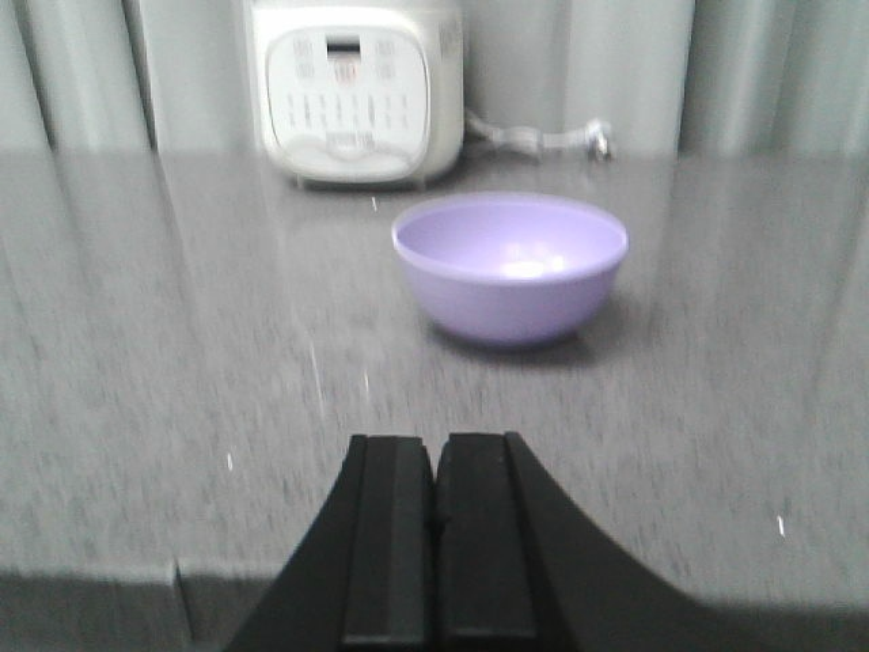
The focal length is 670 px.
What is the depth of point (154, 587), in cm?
24.6
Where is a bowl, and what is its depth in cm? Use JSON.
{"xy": [512, 265], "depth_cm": 44.0}
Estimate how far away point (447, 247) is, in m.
0.43
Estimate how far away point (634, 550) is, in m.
0.25
